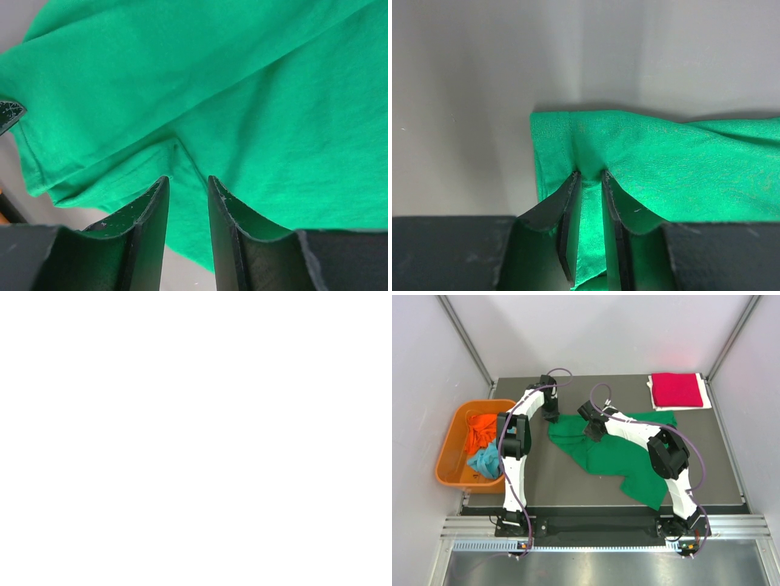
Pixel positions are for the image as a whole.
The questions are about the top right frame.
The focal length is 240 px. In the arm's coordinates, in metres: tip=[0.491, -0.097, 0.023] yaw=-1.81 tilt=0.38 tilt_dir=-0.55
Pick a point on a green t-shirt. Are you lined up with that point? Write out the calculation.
Green t-shirt: at (671, 163)
Where the gripper would land: (590, 176)
Error right in the picture ≈ 0.052 m
Error up in the picture ≈ 0.005 m
Picture right, in the arm's axes = (cos(yaw), sin(yaw)) = (cos(-1.81), sin(-1.81)) = (-0.237, -0.972)
Picture up, in the arm's axes = (-sin(yaw), cos(yaw)) = (0.972, -0.237)
Move = error right × picture right + error up × picture up = 0.052 × (-0.237, -0.972) + 0.005 × (0.972, -0.237) = (-0.007, -0.052) m
New position = tip + move = (0.491, -0.097) + (-0.007, -0.052) = (0.484, -0.149) m
Length of the move = √((-0.007)² + (-0.052)²) = 0.052 m
Lined up (within 0.02 m)? 0.052 ≥ 0.02, so no
